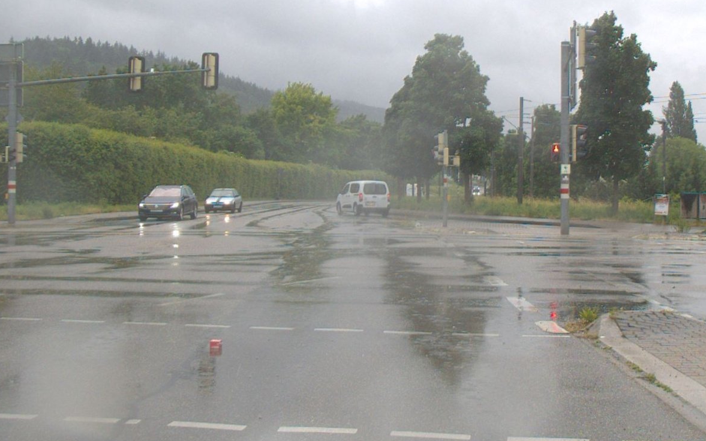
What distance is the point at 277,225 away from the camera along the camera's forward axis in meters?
34.9

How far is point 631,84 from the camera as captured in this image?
145ft

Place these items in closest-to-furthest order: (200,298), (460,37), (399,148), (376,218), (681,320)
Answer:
(681,320)
(200,298)
(376,218)
(460,37)
(399,148)

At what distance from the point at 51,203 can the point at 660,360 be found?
147 ft

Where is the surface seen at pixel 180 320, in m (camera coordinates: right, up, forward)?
(-1.88, -1.03, 10.72)

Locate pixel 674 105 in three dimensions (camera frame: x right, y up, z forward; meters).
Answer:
(2.66, 0.90, 7.91)

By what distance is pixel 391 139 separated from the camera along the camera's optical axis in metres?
63.6

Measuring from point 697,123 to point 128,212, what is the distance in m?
44.1

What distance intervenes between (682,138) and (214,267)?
10.8 metres

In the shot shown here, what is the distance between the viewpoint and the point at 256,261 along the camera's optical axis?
62.4 ft

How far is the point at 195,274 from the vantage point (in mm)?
15967

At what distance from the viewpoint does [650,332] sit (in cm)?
965

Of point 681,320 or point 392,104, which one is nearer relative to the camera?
point 681,320

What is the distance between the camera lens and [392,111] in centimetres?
6406

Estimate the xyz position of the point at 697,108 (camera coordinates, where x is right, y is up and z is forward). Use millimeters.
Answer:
(2764, 856, 7656)

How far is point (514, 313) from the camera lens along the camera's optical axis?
11289 millimetres

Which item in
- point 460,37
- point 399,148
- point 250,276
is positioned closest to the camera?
point 250,276

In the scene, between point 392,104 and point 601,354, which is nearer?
point 601,354

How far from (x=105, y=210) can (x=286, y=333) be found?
3814 centimetres

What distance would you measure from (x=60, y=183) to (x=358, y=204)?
15.1m

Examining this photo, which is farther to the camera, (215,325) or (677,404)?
(215,325)

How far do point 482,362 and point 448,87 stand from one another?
47021 millimetres

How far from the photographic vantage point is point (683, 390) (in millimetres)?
7303
